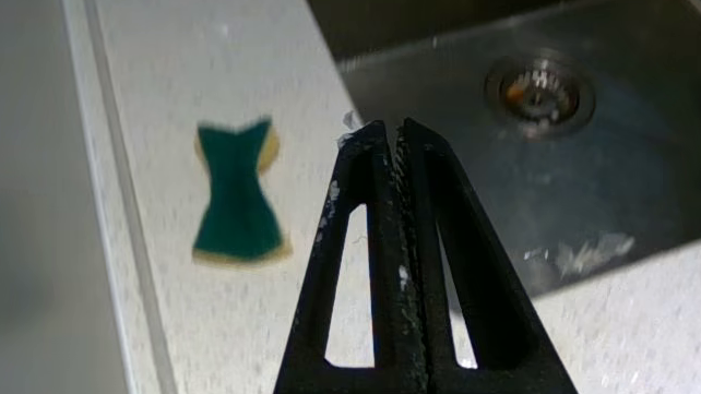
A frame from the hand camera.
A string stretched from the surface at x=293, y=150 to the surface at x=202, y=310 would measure 11.7cm.
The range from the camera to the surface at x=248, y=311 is 39.3cm.
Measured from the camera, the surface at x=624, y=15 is 81.0cm away.
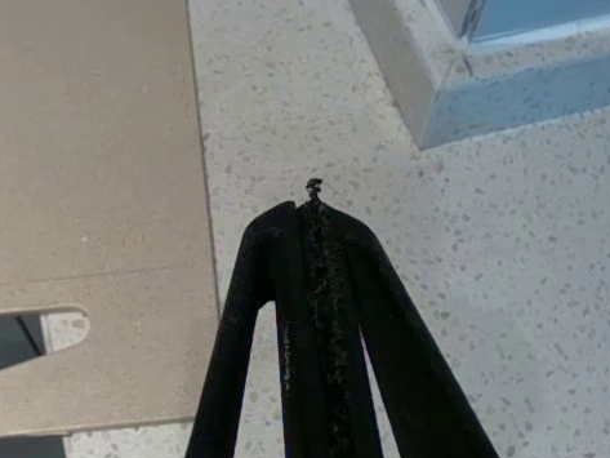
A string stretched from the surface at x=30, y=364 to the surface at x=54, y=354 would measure 0.9cm.
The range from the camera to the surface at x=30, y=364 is 29.3cm.
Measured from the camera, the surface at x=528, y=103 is 37.3cm away.
